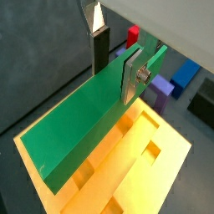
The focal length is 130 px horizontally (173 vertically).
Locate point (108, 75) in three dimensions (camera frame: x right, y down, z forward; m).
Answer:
(0.004, -0.028, 0.152)

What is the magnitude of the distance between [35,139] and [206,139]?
0.359 meters

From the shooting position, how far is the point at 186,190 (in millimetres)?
251

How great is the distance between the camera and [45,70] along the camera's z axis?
34.2 centimetres

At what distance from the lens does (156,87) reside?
0.290 meters

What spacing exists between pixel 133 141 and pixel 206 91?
10.45 inches

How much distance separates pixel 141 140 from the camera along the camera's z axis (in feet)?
0.820

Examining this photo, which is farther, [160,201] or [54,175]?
[160,201]

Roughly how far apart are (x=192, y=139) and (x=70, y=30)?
1.260 feet

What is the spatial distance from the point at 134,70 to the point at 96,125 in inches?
1.94

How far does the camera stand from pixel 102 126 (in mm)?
131

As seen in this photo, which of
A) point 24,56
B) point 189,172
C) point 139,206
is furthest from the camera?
point 24,56

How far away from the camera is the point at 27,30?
31.6 cm

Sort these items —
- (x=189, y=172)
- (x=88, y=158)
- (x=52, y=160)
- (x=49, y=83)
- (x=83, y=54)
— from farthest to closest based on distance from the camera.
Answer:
(x=83, y=54), (x=49, y=83), (x=189, y=172), (x=88, y=158), (x=52, y=160)

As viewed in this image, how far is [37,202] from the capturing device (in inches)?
9.18

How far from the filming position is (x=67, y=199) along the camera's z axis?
18.9 cm

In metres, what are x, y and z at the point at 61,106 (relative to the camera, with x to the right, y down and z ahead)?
(-0.041, -0.001, 0.126)

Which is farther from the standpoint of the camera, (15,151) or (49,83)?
(49,83)

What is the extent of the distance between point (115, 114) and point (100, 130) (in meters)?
0.024

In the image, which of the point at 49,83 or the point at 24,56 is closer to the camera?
the point at 24,56

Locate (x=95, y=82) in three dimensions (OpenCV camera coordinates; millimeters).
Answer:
(-10, -21, 145)

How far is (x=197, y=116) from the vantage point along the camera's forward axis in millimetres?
334

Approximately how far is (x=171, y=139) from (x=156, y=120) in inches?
1.47
